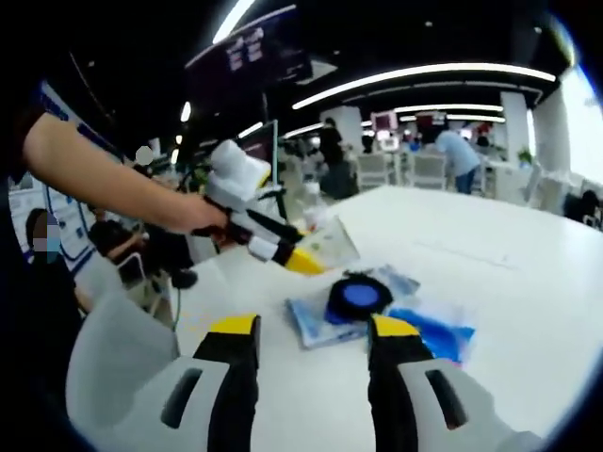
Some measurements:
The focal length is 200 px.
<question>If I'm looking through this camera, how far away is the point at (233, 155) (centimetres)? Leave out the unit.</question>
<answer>20</answer>
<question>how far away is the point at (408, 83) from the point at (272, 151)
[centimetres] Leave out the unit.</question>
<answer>519</answer>
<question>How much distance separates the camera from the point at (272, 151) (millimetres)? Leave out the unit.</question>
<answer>643</answer>
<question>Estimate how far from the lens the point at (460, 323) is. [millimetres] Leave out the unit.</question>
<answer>186</answer>
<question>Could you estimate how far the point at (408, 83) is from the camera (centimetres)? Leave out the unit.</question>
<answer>359</answer>
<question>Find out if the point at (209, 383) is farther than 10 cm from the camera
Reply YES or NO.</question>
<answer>NO</answer>
